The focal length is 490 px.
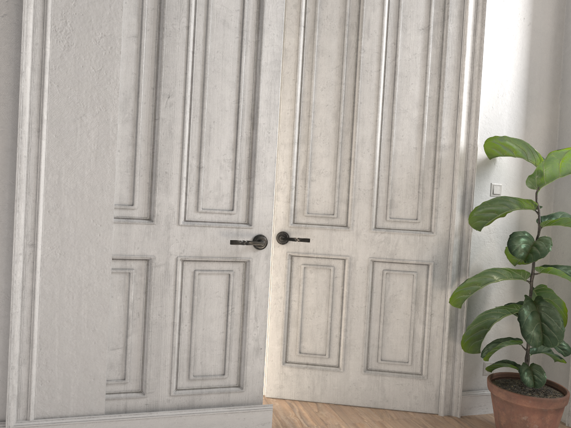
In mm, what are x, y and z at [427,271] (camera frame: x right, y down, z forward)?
(843, 316, 2927)

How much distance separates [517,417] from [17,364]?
2.41 m

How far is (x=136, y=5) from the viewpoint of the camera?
93.3 inches

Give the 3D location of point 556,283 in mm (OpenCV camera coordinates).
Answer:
(1658, 399, 3028)

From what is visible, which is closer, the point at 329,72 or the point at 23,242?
the point at 23,242

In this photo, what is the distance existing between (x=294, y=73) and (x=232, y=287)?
4.39 ft

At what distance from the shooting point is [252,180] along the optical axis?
101 inches

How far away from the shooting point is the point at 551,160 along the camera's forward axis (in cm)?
248

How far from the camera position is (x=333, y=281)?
2.99m

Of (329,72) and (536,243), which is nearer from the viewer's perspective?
(536,243)

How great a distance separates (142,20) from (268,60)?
25.1 inches

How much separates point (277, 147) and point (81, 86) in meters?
1.18

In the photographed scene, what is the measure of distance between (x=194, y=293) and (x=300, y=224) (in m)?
0.82

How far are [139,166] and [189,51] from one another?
62 centimetres

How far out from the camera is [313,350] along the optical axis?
3014mm

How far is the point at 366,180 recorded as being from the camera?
9.64ft

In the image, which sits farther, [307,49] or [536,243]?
[307,49]

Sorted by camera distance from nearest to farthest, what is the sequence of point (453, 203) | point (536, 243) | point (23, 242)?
point (23, 242), point (536, 243), point (453, 203)

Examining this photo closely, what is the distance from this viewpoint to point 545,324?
95.2 inches

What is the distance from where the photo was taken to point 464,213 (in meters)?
2.88

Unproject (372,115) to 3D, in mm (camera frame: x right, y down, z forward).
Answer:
(513, -611, 2928)

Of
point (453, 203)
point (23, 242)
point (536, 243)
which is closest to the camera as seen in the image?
point (23, 242)

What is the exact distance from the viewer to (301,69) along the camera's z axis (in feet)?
9.80
